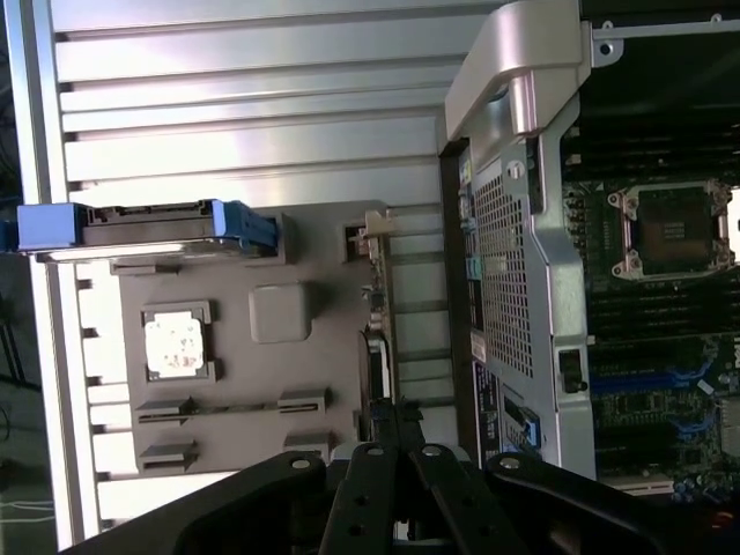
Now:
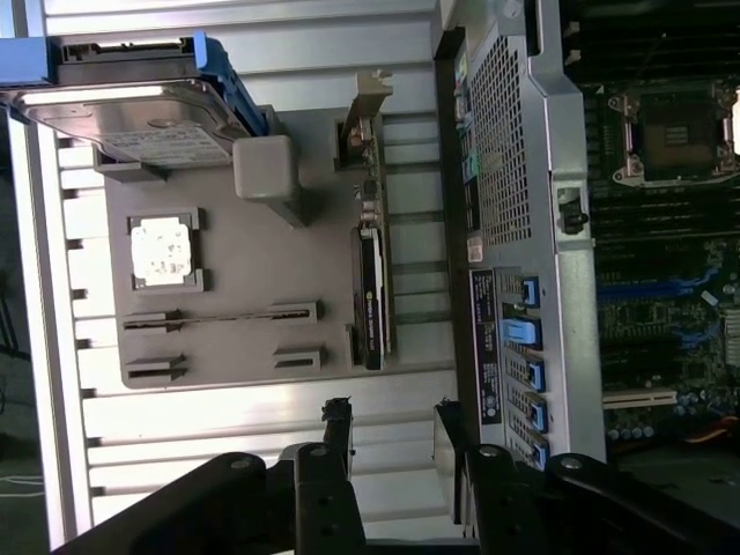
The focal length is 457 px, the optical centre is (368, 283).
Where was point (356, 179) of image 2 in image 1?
[363, 276]
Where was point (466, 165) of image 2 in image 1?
[470, 263]
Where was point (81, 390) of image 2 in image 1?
[96, 473]
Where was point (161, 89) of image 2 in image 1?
[180, 246]
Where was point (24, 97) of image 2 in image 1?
[52, 254]
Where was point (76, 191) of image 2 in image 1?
[91, 281]
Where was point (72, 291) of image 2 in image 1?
[87, 379]
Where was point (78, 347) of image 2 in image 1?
[93, 432]
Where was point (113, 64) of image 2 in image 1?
[136, 225]
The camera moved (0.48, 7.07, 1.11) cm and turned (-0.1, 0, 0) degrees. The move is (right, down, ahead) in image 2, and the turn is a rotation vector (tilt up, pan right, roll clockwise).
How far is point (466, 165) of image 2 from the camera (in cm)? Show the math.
Same point in image 1: (470, 263)
Lens distortion: small
Without the rotation = (470, 263) rotated by (0.1, 0, 0) degrees = (470, 262)
Shift in y = 262 − 165 = 97 px
Pixels from centre = 262 − 283 = -21 px
Depth = (focal length × move down − pixels from centre × move ahead) ÷ shift = (457 × 7.07 − (-21) × 1.11) ÷ 97 = (3230.99 − (-23.31)) ÷ 97 = 3254.3 ÷ 97 = 33.5 cm
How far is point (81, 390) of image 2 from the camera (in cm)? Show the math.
Same point in image 1: (96, 473)
Lens distortion: small
Without the rotation = (96, 473) rotated by (0.1, 0, 0) degrees = (96, 472)
Shift in y = 472 − 390 = 82 px
Pixels from centre = 472 − 283 = 189 px
Depth = (focal length × move down − pixels from centre × move ahead) ÷ shift = (457 × 7.07 − 189 × 1.11) ÷ 82 = (3230.99 − 209.79) ÷ 82 = 3021.2 ÷ 82 = 36.8 cm
